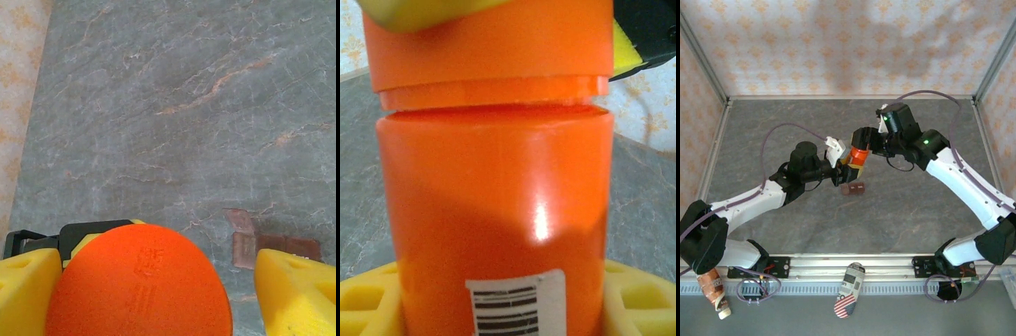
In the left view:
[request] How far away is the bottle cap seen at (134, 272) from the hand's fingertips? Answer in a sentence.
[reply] The gap is 1.8 cm.
